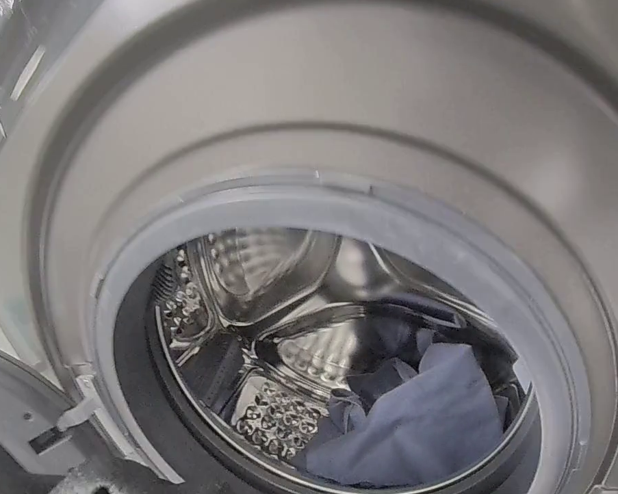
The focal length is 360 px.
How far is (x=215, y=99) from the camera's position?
14.2 centimetres

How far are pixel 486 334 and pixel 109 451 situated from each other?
0.456m

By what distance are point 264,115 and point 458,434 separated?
0.358 m

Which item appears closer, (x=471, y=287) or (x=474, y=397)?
(x=471, y=287)

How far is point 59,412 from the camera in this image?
0.234 meters

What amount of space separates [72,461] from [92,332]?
0.448 ft

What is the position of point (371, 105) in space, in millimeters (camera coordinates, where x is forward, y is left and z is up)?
(129, -24, 50)

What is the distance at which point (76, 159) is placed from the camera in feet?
0.566

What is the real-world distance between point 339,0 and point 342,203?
0.231 ft

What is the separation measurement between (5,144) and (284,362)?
501 mm

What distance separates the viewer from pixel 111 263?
0.609 ft

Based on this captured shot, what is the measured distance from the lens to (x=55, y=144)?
0.163m

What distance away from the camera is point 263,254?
1.659ft

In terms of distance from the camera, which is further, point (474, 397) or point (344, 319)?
point (344, 319)

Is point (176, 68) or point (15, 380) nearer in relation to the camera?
point (176, 68)

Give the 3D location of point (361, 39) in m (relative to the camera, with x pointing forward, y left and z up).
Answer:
(0.119, -0.021, 0.070)

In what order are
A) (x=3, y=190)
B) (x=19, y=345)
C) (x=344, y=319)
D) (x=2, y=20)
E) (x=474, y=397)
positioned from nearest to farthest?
1. (x=2, y=20)
2. (x=3, y=190)
3. (x=19, y=345)
4. (x=474, y=397)
5. (x=344, y=319)

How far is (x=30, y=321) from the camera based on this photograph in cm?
23.8

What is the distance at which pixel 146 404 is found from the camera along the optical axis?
26.9cm

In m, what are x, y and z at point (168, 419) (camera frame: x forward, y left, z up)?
(0.291, 0.126, -0.163)

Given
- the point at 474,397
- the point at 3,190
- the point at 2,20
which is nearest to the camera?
the point at 2,20

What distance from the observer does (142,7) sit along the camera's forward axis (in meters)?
0.120

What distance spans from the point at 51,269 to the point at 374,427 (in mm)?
340
